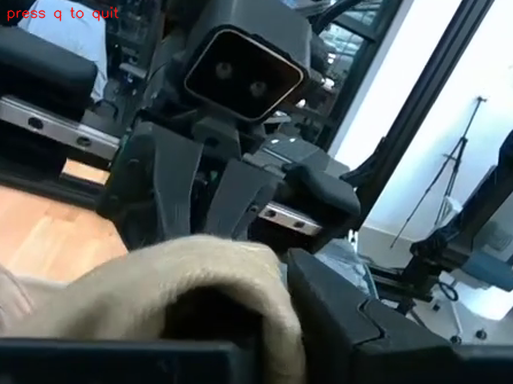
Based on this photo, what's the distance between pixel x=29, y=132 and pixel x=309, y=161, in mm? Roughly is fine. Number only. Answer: 1119
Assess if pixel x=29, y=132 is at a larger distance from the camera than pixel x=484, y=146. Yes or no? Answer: no
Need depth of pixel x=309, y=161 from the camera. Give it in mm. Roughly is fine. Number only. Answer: 1244
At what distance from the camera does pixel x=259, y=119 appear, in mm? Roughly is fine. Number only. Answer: 198
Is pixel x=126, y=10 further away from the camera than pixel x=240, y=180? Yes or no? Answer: yes
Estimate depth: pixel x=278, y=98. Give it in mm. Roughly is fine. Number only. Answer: 188
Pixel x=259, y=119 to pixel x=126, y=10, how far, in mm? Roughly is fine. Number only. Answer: 3339
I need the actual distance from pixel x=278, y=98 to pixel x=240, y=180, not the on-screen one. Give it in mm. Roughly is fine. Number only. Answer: 46
